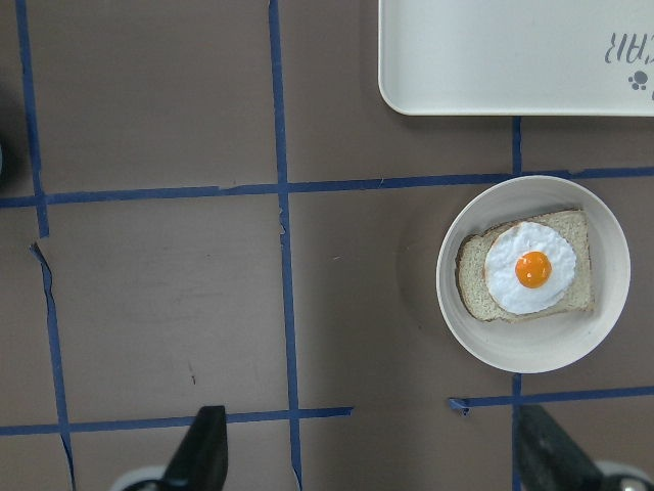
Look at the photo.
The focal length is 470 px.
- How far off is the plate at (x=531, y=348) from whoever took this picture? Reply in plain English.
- The z-distance from the camera to the plate at (x=531, y=348) is 49.6 centimetres.
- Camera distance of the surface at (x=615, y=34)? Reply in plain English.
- Relative to the camera, the surface at (x=615, y=34) sits at a depth of 47.6 centimetres.
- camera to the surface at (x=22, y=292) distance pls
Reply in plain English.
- The surface at (x=22, y=292) has a depth from the camera of 47.8 centimetres.
